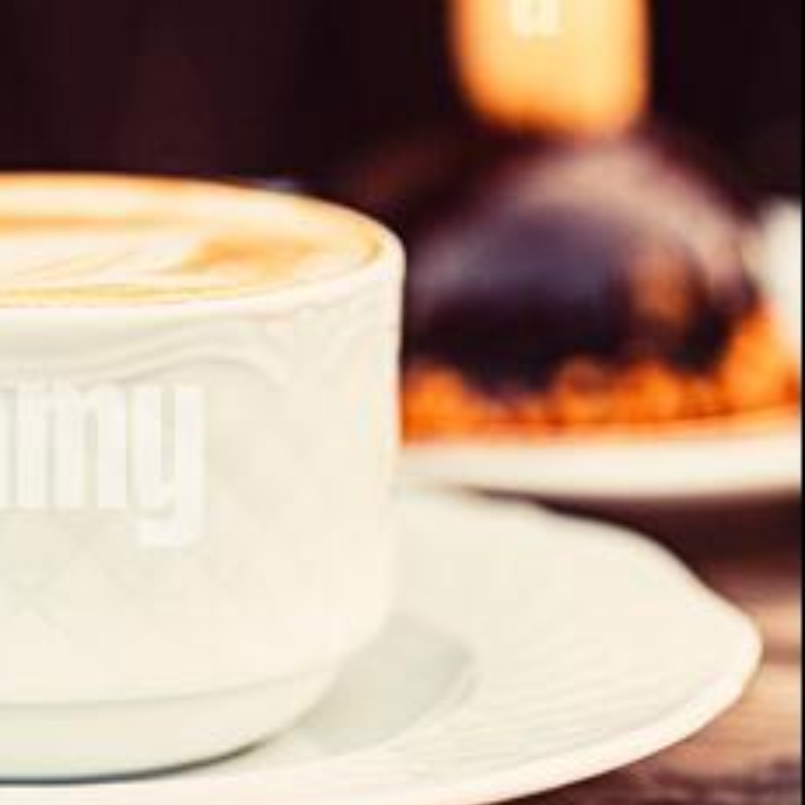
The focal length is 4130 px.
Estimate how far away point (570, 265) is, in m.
0.657
